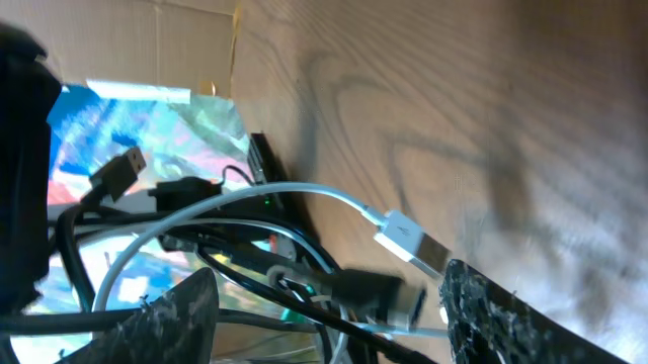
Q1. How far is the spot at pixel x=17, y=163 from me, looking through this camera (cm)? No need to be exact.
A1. About 13 centimetres

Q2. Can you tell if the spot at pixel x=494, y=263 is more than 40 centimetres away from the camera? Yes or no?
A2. No

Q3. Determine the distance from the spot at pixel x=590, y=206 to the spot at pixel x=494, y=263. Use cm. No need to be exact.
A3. About 6 centimetres

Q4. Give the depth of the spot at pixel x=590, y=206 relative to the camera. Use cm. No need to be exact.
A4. About 14 centimetres

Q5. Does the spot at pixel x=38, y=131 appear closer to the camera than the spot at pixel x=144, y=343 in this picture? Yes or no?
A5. No

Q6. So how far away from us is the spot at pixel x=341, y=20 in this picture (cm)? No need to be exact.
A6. About 33 centimetres

